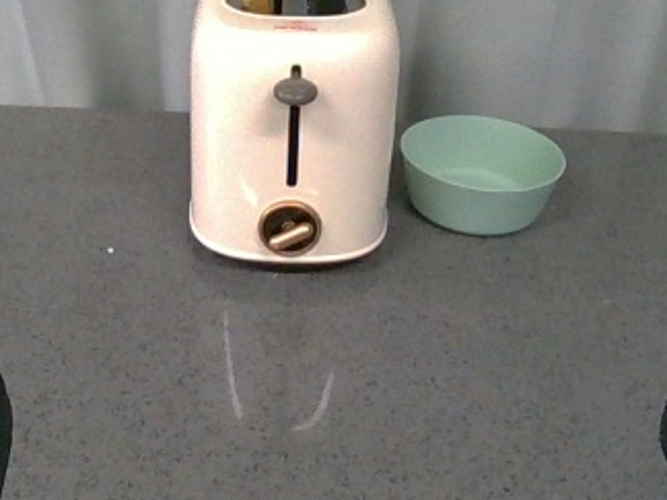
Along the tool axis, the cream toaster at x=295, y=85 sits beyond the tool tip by 35.7 cm.
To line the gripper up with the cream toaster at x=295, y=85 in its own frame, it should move 1.3 cm right and 8.9 cm down.
